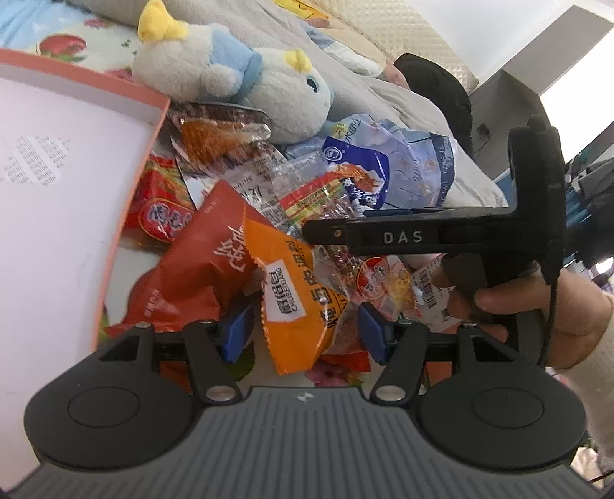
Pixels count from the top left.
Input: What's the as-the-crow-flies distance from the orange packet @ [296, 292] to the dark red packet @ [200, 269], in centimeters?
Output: ~5.7 cm
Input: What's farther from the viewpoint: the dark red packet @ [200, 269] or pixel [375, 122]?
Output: I'd go with pixel [375, 122].
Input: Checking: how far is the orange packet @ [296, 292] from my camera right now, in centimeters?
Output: 13.5 cm from the camera.
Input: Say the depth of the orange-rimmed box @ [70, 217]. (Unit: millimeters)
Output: It's 133 mm away.
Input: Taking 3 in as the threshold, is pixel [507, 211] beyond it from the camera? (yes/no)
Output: Yes.
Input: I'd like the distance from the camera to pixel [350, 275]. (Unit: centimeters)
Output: That's 23.1 cm.
